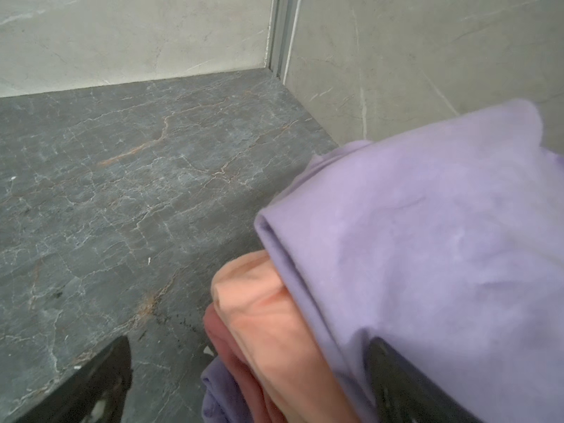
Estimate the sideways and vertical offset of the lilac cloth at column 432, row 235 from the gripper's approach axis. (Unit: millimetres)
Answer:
right 77 mm and up 36 mm
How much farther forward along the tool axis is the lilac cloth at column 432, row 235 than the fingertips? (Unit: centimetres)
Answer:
2.1 cm
